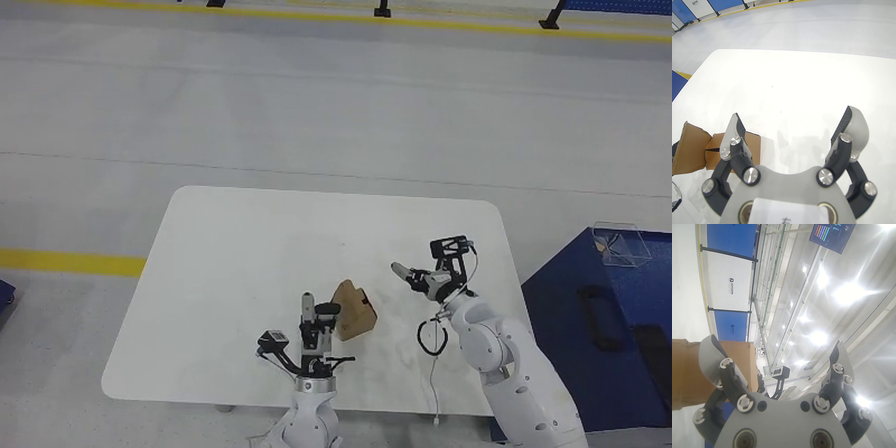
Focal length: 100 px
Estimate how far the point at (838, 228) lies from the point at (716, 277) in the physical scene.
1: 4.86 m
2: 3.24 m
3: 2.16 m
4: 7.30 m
2: 3.24 m

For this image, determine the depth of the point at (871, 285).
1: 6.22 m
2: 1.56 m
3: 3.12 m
3: 3.12 m

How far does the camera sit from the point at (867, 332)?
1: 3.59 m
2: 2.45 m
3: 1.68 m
1: 3.59 m

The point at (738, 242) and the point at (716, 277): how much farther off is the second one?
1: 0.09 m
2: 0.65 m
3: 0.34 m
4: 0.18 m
3: 0.34 m

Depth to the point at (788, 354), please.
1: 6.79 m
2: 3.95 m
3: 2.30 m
1: 6.79 m

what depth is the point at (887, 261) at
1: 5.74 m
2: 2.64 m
2: 2.64 m

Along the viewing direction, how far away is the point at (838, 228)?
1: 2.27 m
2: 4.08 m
1: 2.27 m

